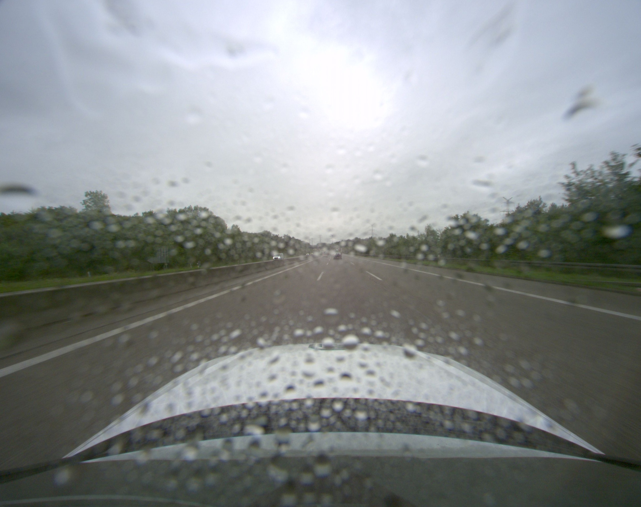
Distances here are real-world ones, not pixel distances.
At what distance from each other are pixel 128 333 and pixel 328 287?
733 cm

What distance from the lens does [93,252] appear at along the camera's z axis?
1664 inches

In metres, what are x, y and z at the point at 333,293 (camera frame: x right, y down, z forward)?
(0.31, 1.52, 8.96)

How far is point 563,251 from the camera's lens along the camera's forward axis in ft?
55.7

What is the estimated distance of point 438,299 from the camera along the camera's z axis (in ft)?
24.4

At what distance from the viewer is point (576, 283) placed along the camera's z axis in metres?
9.70

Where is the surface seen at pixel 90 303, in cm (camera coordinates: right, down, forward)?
(-649, 139, 663)

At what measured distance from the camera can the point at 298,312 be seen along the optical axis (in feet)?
20.3

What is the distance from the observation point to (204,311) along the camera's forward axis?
646cm

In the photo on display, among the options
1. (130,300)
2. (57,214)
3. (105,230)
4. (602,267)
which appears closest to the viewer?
(130,300)

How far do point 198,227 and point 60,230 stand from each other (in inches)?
1198

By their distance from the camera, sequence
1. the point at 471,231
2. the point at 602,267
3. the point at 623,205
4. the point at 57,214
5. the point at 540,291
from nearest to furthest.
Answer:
1. the point at 540,291
2. the point at 602,267
3. the point at 623,205
4. the point at 471,231
5. the point at 57,214

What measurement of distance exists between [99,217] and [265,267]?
2068 inches

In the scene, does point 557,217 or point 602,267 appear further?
point 557,217

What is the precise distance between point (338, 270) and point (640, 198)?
57.9 feet

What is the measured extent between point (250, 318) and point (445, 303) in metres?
5.35

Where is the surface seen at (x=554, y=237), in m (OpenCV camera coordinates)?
(18.44, -1.16, 19.28)

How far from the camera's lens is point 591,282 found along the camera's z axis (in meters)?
9.21

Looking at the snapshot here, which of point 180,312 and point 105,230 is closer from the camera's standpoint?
point 180,312

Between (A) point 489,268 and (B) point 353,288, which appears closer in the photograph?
(B) point 353,288

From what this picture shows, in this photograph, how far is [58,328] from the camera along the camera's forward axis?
219 inches

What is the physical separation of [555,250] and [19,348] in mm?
25299

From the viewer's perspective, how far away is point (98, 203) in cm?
6063
